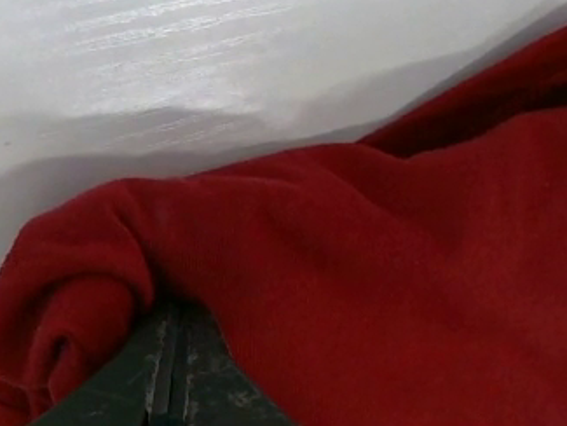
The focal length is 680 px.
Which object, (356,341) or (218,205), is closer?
(218,205)

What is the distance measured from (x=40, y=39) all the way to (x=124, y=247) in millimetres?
43

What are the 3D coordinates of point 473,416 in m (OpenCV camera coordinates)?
(0.052, 0.056, 0.190)

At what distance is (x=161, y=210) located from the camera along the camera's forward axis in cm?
13.2

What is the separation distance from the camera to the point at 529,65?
0.182 metres

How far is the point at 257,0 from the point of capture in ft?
0.479

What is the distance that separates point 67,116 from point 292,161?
0.049m

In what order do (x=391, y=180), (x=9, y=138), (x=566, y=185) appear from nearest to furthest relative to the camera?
(x=9, y=138)
(x=391, y=180)
(x=566, y=185)

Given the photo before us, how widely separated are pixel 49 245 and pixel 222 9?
0.060 metres

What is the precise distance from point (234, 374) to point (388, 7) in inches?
3.95

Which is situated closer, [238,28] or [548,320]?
[238,28]

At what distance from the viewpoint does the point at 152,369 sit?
0.099 meters

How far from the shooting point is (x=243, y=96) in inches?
6.05

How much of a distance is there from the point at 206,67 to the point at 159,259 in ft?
0.141

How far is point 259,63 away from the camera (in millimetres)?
152

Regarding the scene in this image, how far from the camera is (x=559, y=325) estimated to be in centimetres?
19.5

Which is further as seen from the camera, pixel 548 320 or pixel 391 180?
pixel 548 320

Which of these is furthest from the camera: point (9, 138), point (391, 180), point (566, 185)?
point (566, 185)

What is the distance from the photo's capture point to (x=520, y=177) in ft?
0.563

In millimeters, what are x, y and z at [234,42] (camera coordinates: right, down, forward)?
(-11, -36, 147)

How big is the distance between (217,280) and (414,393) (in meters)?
0.068

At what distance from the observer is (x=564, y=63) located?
0.185m

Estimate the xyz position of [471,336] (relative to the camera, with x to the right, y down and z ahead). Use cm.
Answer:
(4.8, 3.2, 17.9)
